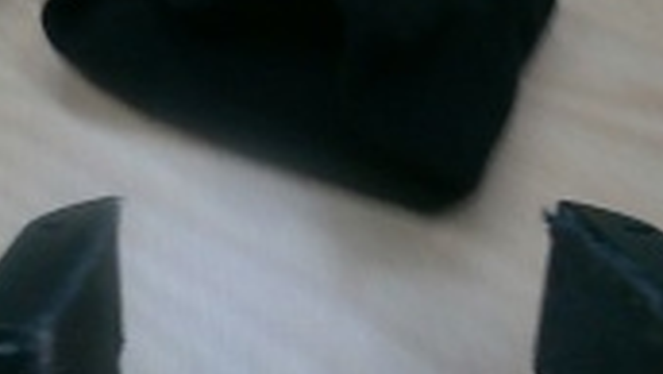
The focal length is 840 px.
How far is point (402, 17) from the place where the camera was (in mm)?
177

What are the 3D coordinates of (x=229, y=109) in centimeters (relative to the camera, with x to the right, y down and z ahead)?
(-2.4, -1.8, 19.6)

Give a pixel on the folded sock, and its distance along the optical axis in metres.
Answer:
(310, 36), 0.196 metres

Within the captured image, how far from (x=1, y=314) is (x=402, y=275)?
4.59 inches

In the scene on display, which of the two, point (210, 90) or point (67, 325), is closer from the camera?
point (67, 325)

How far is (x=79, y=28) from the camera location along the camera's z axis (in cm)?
20.6

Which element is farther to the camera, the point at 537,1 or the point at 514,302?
the point at 537,1

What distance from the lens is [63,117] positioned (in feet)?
0.671

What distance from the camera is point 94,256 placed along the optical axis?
0.085 m

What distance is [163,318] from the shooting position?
16.9 cm

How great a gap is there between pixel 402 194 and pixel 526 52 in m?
0.054

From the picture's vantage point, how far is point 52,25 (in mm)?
207

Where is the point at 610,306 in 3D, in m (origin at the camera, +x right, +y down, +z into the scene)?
(0.028, 0.012, 0.086)

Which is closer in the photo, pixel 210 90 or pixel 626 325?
pixel 626 325

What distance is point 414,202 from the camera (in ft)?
0.632

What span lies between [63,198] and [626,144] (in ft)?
0.437

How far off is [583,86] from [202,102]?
96 mm

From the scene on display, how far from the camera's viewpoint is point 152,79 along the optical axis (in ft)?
0.654
